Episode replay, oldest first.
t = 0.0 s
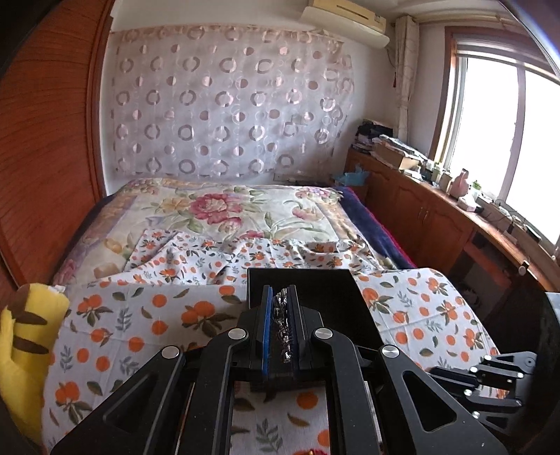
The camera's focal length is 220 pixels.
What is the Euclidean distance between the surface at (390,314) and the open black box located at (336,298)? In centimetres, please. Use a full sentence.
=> The actual distance between the surface at (390,314) and the open black box located at (336,298) is close to 9.7 cm.
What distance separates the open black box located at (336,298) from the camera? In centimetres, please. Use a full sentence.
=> From the viewpoint of this photo, the open black box located at (336,298) is 26.3 cm away.
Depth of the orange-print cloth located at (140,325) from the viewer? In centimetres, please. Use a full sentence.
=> The photo places the orange-print cloth located at (140,325) at a depth of 20.6 cm.
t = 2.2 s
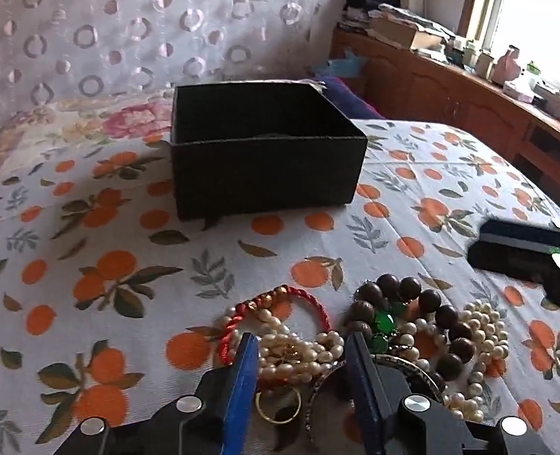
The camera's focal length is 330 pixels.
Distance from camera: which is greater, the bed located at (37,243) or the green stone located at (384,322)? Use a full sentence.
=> Of the two, the bed located at (37,243) and the green stone located at (384,322), the farther is the bed.
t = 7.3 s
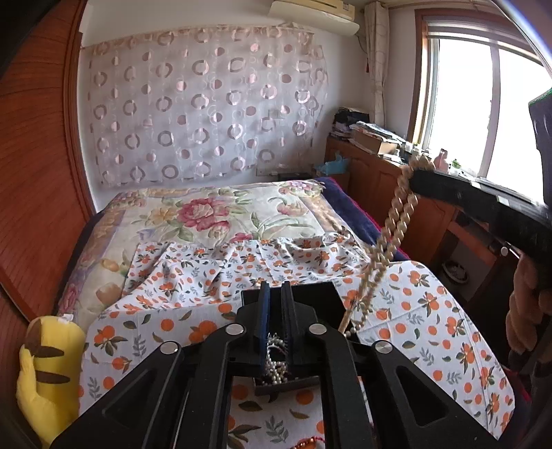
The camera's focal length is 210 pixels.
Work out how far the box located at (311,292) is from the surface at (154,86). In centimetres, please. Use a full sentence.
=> The distance from the box located at (311,292) to the surface at (154,86) is 197.5 cm.
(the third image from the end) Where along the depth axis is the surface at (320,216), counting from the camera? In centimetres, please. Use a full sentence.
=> The camera is separated from the surface at (320,216) by 109.7 cm.
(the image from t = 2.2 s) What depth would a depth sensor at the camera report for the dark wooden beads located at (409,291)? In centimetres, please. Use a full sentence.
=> The dark wooden beads located at (409,291) appear at a camera distance of 17.1 cm.
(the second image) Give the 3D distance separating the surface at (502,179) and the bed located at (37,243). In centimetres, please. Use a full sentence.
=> The distance separating the surface at (502,179) and the bed located at (37,243) is roughly 47.1 cm.
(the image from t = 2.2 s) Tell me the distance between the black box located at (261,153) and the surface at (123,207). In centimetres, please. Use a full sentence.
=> The distance separating the black box located at (261,153) and the surface at (123,207) is roughly 11.2 cm.
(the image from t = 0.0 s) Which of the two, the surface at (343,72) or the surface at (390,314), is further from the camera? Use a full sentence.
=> Between the surface at (343,72) and the surface at (390,314), the object deeper in the scene is the surface at (343,72).
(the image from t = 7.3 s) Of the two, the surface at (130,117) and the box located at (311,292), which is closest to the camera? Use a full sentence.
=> The surface at (130,117) and the box located at (311,292) differ in depth, and the closer of them is the box located at (311,292).
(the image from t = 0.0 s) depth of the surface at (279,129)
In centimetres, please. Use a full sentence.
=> The distance between the lens and the surface at (279,129) is 181.2 cm.
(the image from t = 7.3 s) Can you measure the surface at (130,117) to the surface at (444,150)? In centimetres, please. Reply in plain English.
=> Straight-line distance, the surface at (130,117) to the surface at (444,150): 254.7 cm.
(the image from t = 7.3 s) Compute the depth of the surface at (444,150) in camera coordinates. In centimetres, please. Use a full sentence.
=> From the lens, the surface at (444,150) is about 109.1 cm away.
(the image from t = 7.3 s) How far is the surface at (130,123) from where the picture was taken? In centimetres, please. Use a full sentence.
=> The depth of the surface at (130,123) is 135.0 cm.
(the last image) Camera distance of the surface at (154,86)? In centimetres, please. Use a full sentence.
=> The estimated depth of the surface at (154,86) from the camera is 124.6 cm.
